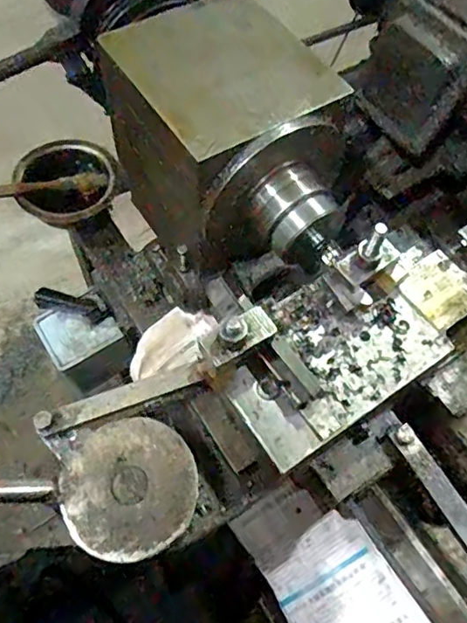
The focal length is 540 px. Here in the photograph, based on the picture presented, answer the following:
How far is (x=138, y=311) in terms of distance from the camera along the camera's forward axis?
68.9 centimetres

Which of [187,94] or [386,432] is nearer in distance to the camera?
[386,432]

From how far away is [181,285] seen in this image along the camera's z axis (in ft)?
1.795

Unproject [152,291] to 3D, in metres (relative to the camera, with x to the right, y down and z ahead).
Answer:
(-0.104, -0.026, 0.691)

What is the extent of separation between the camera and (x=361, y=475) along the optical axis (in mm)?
450

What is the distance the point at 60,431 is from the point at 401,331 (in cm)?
28.3

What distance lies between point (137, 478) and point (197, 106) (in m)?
0.439

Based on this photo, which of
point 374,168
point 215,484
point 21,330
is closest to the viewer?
point 215,484

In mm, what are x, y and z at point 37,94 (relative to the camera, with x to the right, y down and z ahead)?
(-523, -579, 1402)

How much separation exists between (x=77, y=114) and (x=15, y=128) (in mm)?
179

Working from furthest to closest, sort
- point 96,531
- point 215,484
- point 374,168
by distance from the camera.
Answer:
point 374,168 → point 215,484 → point 96,531

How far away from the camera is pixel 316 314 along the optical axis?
0.449 metres

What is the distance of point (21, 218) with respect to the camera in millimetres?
1494

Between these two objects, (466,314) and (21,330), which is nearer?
(466,314)

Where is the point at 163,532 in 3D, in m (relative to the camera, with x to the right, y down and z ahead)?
(-0.050, 0.156, 0.396)

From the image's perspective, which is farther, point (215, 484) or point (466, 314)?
point (466, 314)

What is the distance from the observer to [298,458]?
0.396m

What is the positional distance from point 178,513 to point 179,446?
4.8 centimetres

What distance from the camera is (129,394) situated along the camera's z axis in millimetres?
437

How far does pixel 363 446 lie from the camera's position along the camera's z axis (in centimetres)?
45.9

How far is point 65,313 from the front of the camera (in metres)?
0.716

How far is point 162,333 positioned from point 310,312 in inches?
9.79

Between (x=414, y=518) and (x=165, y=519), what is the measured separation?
0.222 meters
